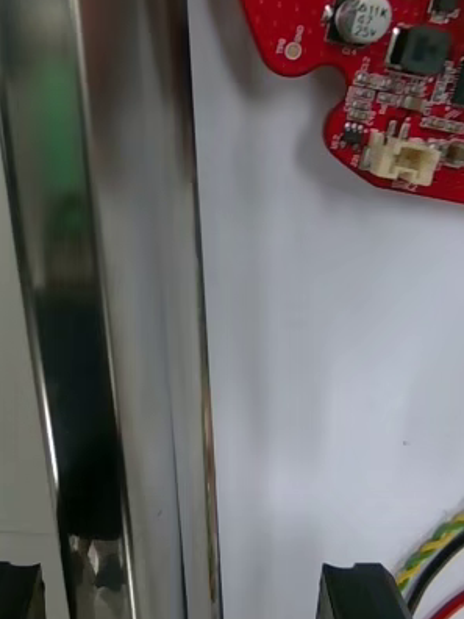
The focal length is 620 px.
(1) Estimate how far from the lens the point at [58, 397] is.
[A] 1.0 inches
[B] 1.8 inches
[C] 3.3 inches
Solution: [C] 3.3 inches
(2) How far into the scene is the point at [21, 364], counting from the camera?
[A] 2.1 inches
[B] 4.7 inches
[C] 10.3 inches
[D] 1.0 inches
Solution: [B] 4.7 inches
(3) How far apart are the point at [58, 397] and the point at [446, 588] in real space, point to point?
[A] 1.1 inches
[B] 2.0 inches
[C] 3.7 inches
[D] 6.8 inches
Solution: [C] 3.7 inches
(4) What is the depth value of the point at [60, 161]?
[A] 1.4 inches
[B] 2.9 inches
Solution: [B] 2.9 inches
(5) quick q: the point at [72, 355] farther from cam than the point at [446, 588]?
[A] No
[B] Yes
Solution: [A] No
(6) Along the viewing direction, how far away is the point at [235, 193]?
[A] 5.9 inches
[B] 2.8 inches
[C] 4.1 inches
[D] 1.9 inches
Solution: [C] 4.1 inches
